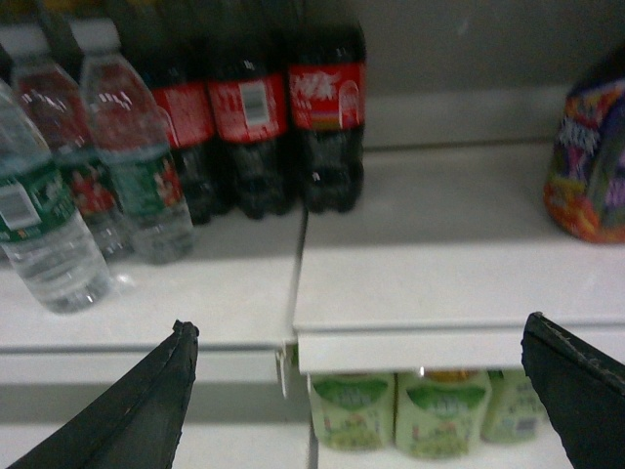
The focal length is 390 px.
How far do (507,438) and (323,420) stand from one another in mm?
215

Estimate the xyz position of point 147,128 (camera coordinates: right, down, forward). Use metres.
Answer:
(-0.149, -0.099, 0.338)

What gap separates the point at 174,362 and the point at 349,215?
370mm

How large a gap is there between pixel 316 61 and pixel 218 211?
20.8 centimetres

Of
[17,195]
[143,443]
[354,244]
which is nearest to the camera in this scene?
[143,443]

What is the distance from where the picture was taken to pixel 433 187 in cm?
48.6

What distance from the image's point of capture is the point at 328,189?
1.412 ft

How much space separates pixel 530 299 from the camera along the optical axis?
1.026ft

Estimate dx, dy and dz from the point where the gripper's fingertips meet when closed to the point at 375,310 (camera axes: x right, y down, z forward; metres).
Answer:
(0.036, 0.031, 0.211)

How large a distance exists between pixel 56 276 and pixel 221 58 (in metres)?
0.244

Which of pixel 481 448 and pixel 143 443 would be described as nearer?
pixel 143 443

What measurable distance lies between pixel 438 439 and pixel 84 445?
436 millimetres

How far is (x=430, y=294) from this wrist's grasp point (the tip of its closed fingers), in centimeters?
24.0

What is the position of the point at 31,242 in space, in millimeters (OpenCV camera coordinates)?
(-227, 0, 307)

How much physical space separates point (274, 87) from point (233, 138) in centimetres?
6.6

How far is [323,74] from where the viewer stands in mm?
360

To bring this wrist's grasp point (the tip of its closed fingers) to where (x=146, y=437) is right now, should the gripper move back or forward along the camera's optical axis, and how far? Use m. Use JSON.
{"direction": "back", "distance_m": 0.027}

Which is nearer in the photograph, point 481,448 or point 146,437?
point 146,437

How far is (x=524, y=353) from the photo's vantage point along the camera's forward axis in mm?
98

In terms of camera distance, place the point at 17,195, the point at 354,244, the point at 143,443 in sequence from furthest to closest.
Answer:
the point at 354,244
the point at 17,195
the point at 143,443

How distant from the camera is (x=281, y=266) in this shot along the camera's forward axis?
15.38 inches

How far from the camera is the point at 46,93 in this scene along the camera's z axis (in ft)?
1.066

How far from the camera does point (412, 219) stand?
1.409 ft

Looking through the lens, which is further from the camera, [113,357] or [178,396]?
[113,357]

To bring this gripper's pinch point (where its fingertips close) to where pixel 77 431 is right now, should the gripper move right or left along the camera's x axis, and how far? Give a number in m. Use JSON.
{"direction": "left", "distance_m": 0.049}

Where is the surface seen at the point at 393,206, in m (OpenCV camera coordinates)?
(0.086, -0.042, 0.454)

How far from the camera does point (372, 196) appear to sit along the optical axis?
475mm
